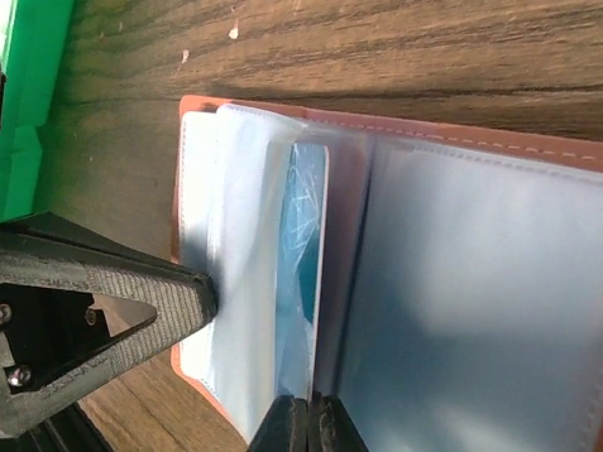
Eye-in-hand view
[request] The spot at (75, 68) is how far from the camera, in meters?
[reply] 0.286 meters.
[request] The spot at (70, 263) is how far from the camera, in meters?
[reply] 0.147 meters.
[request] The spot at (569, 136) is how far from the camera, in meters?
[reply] 0.086 meters.
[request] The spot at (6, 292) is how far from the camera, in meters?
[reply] 0.152 meters.
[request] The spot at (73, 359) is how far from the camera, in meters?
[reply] 0.159 meters.
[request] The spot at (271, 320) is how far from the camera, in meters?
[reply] 0.126 meters.
